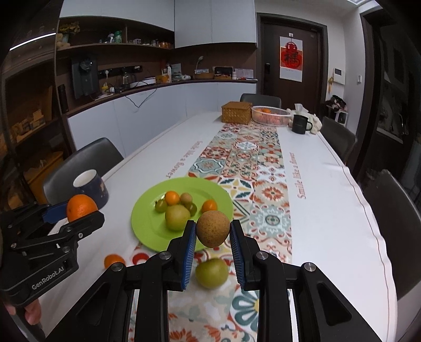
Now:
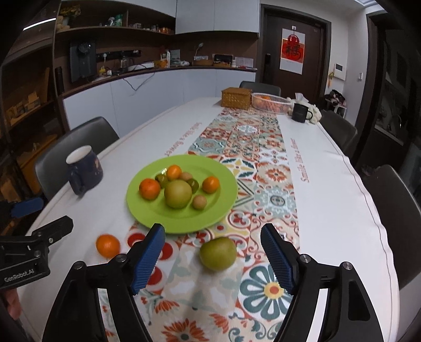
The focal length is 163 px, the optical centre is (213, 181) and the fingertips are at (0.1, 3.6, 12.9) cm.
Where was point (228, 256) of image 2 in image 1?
[219, 276]
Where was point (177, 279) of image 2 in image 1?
[176, 295]
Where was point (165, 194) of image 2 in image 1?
[166, 217]
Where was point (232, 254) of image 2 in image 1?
[224, 273]
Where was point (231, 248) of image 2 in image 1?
[223, 267]
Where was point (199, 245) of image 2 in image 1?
[195, 264]
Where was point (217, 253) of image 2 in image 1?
[211, 272]
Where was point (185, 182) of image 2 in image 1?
[183, 207]
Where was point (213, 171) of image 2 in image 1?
[211, 193]
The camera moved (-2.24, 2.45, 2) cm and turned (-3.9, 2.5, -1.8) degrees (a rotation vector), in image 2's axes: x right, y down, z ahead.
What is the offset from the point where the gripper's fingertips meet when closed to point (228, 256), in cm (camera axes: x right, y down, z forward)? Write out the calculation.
In image 1: (219, 276)
Lens distortion: noticeable, but triangulation still works here
Corrected for the turn = (219, 276) rotated by (3.9, -2.5, 1.8) degrees = (209, 262)
Disparity in x = 209 - 228 = -19 px
Pixels from centre = 209 - 213 = -4 px
Depth = (focal length * move right - pixels from centre * move ahead) / disparity = (163 * (-2.24) - (-4) * 2) / (-19) = (-365.12 - (-8)) / (-19) = -357.12 / (-19) = 18.8 cm
Right of the camera ~ 1.9 cm
Down from the camera ~ 9.5 cm
Offset = (right, down, depth) - fingertips = (1.9, 9.5, 18.8) - (0.1, 3.6, 12.9) = (1.8, 5.9, 5.9) cm
Would closing now pinch that exact spot? no
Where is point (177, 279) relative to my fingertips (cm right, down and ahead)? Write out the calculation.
In image 1: (176, 295)
Lens distortion: too large to triangulate
Depth by eye ~ 19.3 cm
Right of the camera ~ -4.9 cm
Down from the camera ~ 13.7 cm
Offset = (right, down, depth) - fingertips = (-4.9, 13.7, 19.3) - (0.1, 3.6, 12.9) = (-5.0, 10.1, 6.4) cm
Would closing now pinch that exact spot? no
